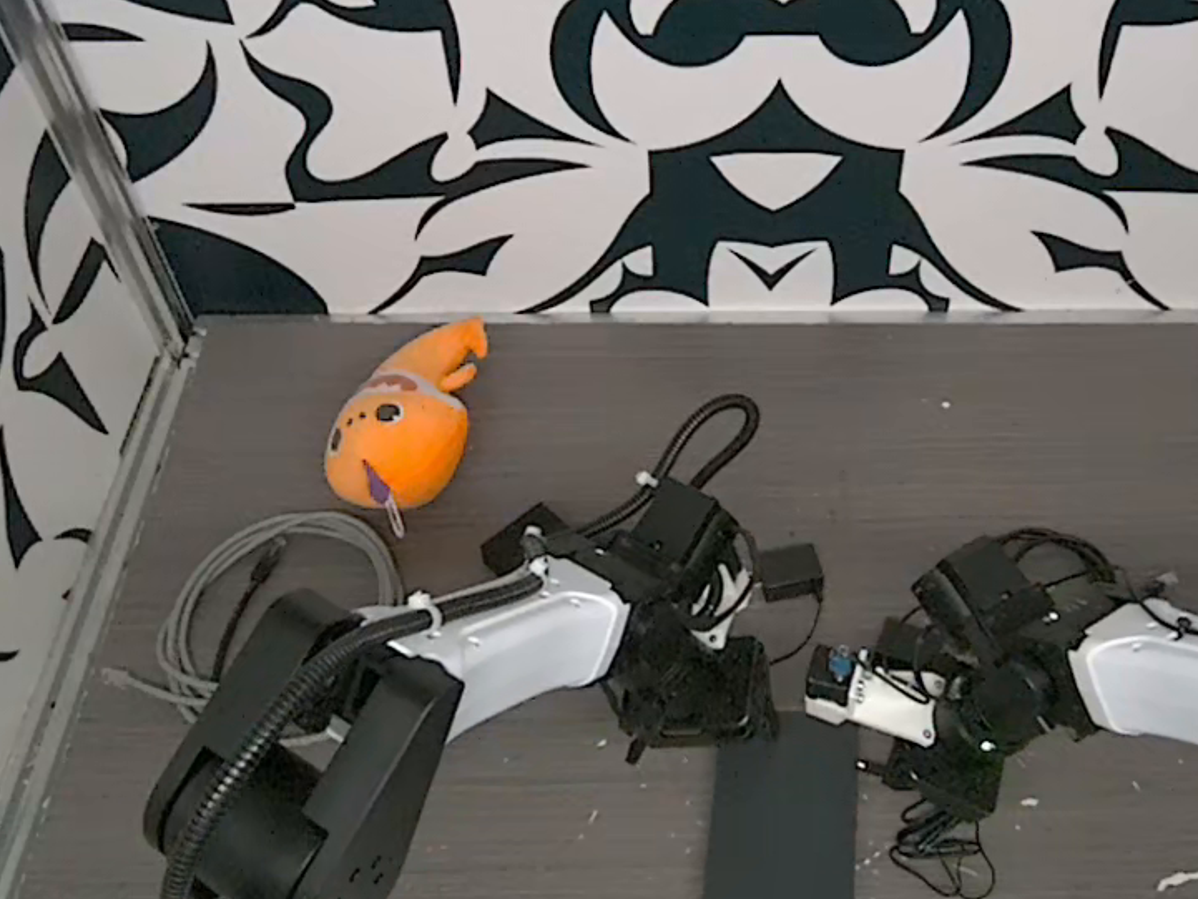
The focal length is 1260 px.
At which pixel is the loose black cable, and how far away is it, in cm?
(271, 549), 105.2 cm
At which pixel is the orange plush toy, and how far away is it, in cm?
(397, 441), 103.7 cm
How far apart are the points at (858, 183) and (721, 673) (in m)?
0.53
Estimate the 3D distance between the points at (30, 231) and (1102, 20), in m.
0.91
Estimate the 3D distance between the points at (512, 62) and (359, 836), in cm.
75.3
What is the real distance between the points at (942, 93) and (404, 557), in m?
0.61
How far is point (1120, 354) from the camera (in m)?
1.27
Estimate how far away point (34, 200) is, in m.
1.05
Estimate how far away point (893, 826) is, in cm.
90.9
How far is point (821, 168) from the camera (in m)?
1.16
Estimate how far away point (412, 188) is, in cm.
115.5
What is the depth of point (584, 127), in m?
1.13
